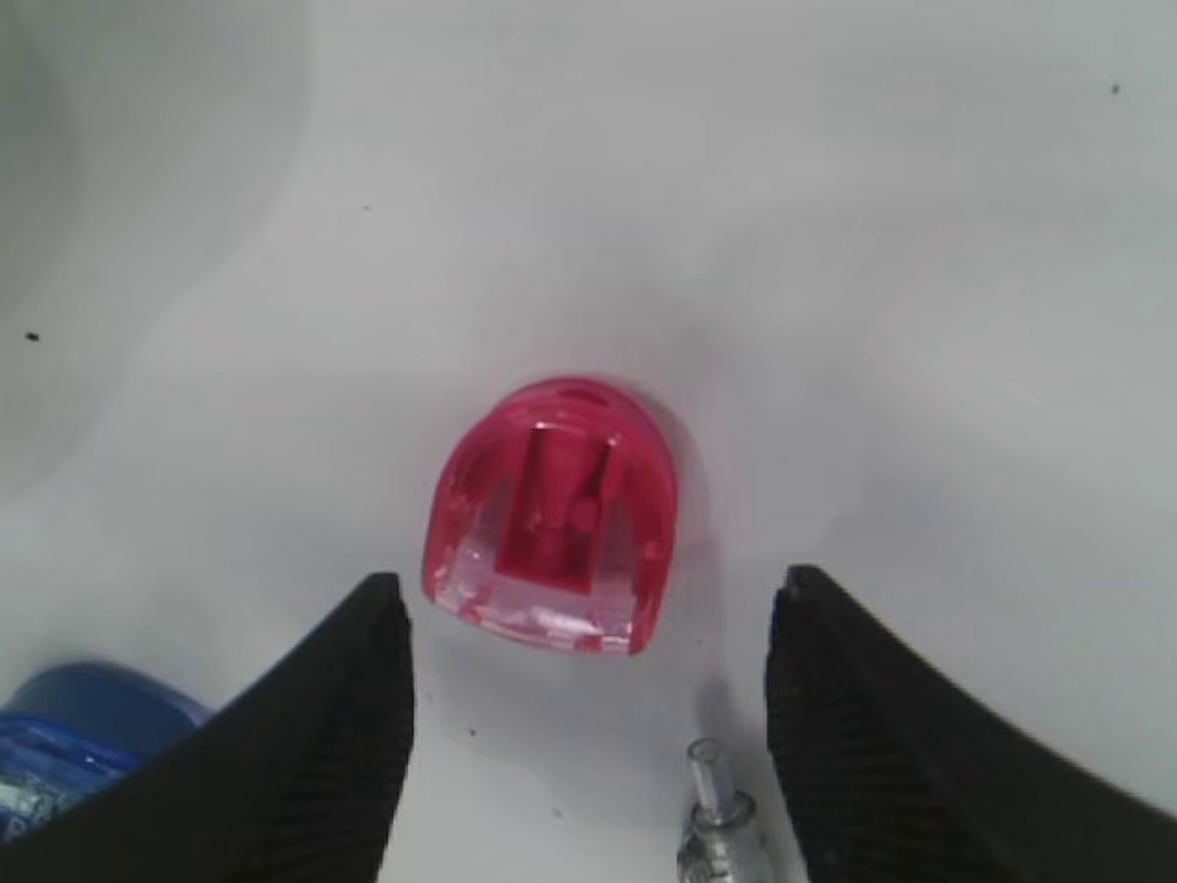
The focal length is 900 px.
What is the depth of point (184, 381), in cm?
15.4
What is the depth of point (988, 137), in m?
0.13
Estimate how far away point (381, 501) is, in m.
0.15
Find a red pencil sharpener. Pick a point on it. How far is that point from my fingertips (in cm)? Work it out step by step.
Where the fingertips would meet: pixel (583, 595), depth ≈ 12.1 cm
Red pencil sharpener: pixel (548, 543), depth ≈ 13.4 cm
Ahead = object depth − fingertip depth = 13.4 − 12.1 = 1.3 cm
Right of the fingertips ≈ -0.5 cm
Down from the fingertips ≈ -0.5 cm
Straight-line distance = √(ahead² + right² + down²) = √(1.3² + (-0.5)² + (-0.5)²) = 1.5 cm
